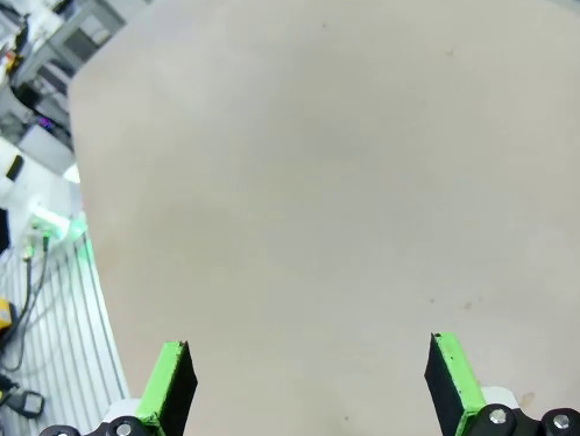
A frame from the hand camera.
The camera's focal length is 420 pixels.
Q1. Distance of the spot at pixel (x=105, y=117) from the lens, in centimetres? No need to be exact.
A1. 66 centimetres

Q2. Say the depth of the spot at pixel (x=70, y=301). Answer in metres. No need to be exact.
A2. 0.71 metres

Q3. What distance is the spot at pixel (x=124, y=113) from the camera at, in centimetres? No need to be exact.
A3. 63 centimetres

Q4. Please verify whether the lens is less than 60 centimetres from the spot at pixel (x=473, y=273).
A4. yep

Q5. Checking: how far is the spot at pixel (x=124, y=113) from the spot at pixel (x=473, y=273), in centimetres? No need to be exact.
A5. 57 centimetres

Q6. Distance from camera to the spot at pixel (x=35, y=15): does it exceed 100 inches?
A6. nope

